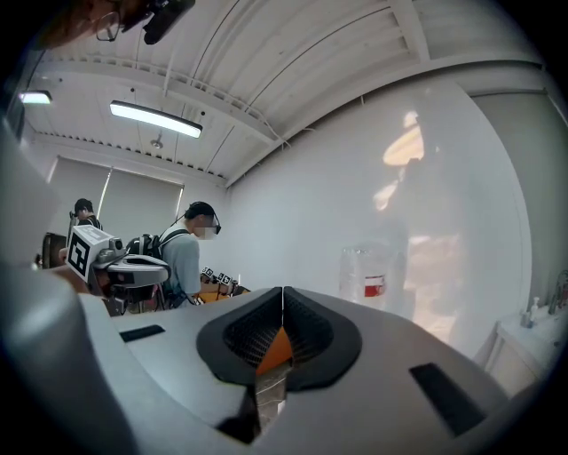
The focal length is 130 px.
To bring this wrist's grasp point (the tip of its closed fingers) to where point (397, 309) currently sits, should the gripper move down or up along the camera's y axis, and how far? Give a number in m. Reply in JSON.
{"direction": "down", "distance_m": 0.491}

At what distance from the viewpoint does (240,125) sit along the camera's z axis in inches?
57.78

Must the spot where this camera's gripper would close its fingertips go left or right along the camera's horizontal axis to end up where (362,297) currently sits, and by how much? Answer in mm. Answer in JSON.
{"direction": "right", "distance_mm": 391}

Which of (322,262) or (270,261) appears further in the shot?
(270,261)

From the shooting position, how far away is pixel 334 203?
1.14 meters

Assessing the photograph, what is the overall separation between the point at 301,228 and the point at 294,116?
4.698ft

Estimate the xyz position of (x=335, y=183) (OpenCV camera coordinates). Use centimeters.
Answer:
(46.8, -37.2, 115.2)

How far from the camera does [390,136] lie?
80.4 cm

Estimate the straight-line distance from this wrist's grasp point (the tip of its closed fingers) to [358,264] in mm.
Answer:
663

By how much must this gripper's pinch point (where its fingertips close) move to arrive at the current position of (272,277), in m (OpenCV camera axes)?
(-0.134, 0.593, 1.453)

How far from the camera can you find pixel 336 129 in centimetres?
122.0

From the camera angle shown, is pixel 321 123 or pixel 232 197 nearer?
pixel 321 123

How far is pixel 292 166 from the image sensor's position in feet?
5.42

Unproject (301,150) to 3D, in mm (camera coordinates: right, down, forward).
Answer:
(213, -941, 1583)

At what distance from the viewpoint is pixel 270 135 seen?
165.4 centimetres

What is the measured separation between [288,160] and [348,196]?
105.9cm

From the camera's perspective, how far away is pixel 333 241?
3.556 ft

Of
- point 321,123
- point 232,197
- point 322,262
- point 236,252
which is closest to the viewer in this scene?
point 322,262

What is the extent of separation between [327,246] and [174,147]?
302.3cm

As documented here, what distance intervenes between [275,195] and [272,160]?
2.313ft

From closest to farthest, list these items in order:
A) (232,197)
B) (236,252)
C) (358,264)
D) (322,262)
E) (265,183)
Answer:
1. (358,264)
2. (322,262)
3. (265,183)
4. (236,252)
5. (232,197)

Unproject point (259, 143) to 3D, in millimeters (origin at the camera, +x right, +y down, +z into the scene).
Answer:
(-415, -1342, 2017)

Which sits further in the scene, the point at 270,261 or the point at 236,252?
the point at 236,252

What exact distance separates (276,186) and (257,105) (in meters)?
1.09

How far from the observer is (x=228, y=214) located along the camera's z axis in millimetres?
3086

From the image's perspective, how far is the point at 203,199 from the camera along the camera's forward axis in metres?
2.88

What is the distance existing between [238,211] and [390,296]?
2669mm
